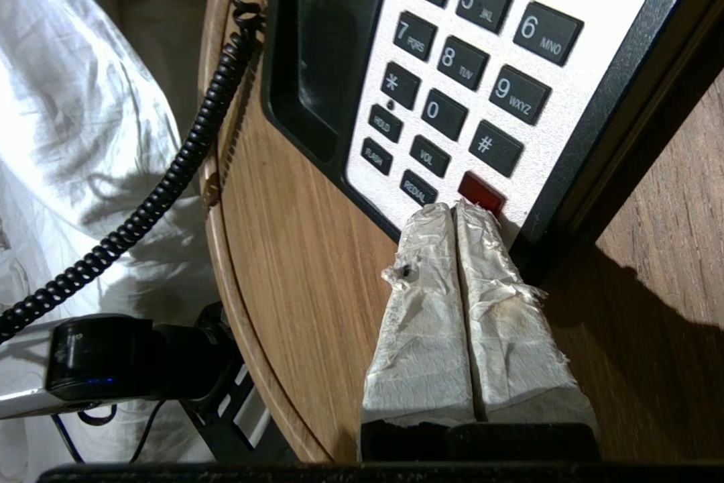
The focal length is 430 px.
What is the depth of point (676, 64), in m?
0.096
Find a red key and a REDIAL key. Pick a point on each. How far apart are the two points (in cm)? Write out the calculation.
Red key: at (481, 192), depth ≈ 12.3 cm
REDIAL key: at (417, 188), depth ≈ 14.1 cm
Offset across the image ≈ 1.9 cm
Depth offset = 14.1 - 12.3 = 1.8 cm
Distance = √(offset across the image² + depth offset²) = √(1.9² + 1.8²) = 2.6 cm
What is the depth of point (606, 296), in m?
0.141
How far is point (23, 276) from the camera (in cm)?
99.3
